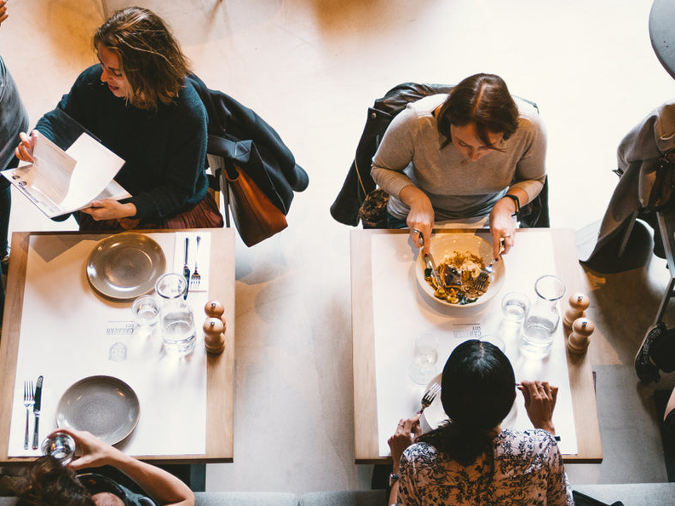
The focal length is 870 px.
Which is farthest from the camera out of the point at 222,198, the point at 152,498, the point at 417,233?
the point at 222,198

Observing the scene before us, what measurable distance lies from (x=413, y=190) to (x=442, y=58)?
1758 millimetres

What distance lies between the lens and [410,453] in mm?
2173

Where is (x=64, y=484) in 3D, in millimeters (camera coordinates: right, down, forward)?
(-606, 514, 1869)

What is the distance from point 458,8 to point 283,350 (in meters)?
2.29

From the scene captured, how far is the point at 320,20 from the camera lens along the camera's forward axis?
4813 mm

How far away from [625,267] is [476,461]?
84.5 inches

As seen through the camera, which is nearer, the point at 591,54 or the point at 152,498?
the point at 152,498

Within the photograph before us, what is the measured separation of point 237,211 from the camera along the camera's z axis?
3.55m

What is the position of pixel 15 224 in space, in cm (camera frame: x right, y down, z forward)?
(-151, -14, 399)

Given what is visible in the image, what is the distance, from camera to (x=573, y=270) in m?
2.94

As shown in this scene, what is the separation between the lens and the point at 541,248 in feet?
9.77

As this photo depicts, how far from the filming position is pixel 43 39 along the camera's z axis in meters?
4.61

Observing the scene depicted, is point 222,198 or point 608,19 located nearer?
point 222,198

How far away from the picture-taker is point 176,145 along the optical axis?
3052 mm

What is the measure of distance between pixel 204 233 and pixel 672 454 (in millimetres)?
1978

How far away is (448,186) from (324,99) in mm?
1501

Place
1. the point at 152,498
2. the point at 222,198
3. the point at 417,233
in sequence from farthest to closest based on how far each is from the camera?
the point at 222,198
the point at 417,233
the point at 152,498

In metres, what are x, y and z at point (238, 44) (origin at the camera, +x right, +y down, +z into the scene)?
(-0.53, -1.11, 4.68)

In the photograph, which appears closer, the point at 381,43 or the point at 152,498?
the point at 152,498

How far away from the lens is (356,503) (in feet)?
9.20

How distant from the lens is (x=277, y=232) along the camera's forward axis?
386cm

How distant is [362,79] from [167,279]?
2.16 meters
